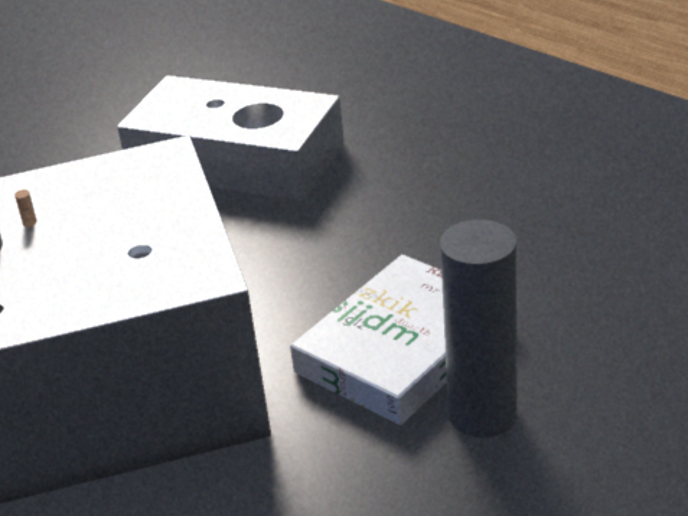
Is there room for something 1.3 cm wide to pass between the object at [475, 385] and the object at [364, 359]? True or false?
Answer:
false
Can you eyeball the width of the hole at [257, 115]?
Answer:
about 2.5 cm
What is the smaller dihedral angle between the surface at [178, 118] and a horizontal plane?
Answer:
about 0 degrees
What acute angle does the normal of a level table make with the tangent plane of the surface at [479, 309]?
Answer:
about 0 degrees
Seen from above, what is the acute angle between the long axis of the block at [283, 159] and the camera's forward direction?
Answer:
about 65 degrees
